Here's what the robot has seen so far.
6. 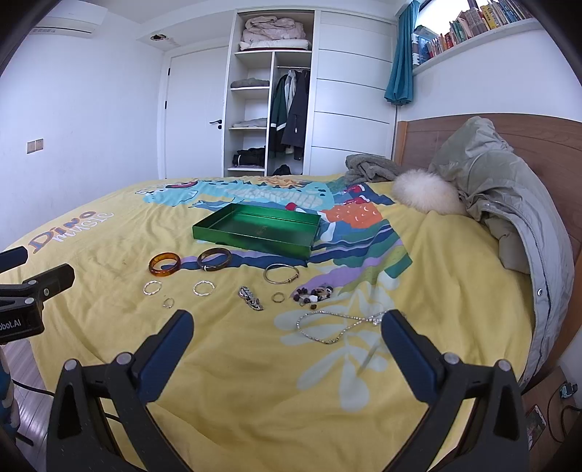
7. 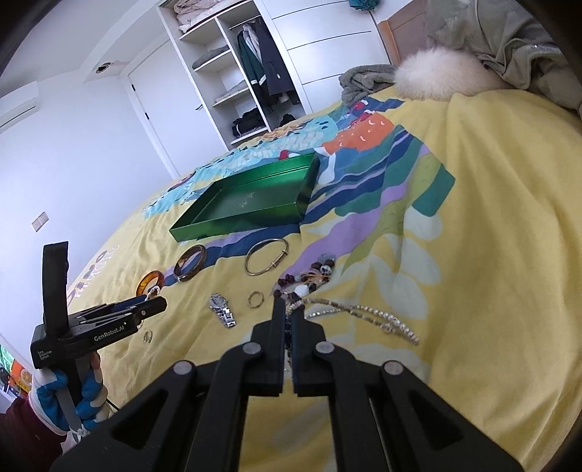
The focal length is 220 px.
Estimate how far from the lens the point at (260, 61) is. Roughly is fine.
1.3 meters.
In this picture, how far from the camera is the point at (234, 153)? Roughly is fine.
1.0 meters.
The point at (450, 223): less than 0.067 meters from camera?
No.
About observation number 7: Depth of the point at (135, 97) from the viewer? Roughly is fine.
1.8 meters.
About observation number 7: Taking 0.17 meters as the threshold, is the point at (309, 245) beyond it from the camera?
Yes.
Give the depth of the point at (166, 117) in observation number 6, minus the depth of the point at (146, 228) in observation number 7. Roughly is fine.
1.5 meters.
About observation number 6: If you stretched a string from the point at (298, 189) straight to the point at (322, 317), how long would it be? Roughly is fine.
0.8 meters.
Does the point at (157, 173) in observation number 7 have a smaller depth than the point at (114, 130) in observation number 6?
No.
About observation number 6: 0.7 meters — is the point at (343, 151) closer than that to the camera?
No.
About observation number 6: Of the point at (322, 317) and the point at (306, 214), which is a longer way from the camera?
The point at (306, 214).
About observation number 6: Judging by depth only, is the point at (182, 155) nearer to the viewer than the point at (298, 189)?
No.
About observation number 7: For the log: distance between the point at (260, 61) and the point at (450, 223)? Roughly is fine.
1.8 meters.
